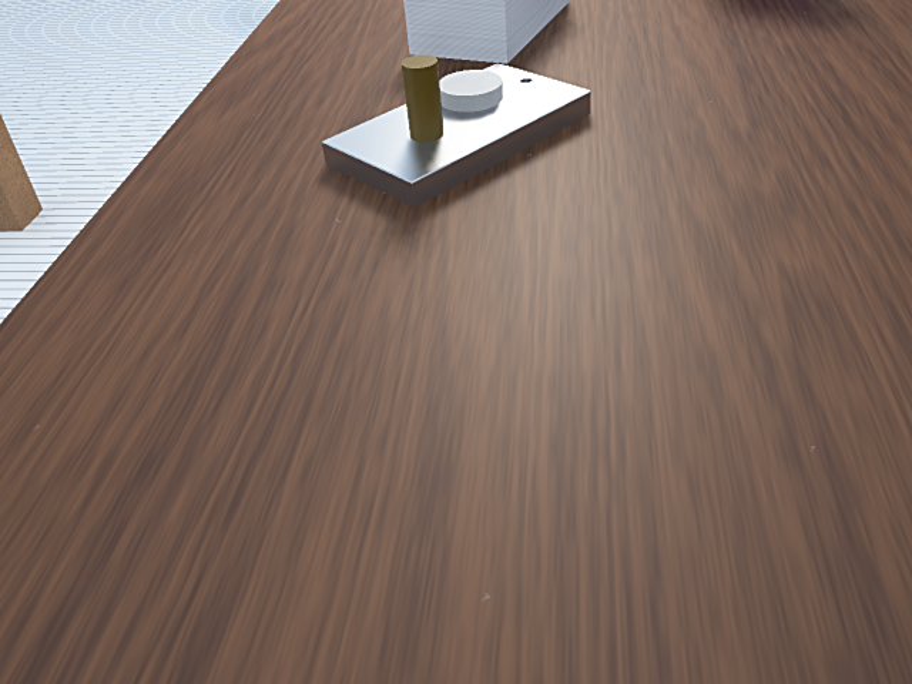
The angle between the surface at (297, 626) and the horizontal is 0°.
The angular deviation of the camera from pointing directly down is 51°.
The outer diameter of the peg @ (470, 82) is 30 mm.
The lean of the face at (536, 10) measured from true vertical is 0°.
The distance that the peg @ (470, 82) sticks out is 8 mm.
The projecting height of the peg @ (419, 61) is 33 mm.
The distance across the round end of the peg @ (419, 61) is 15 mm.
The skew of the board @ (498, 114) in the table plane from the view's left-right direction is 44°.
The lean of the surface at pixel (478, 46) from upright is 0°.
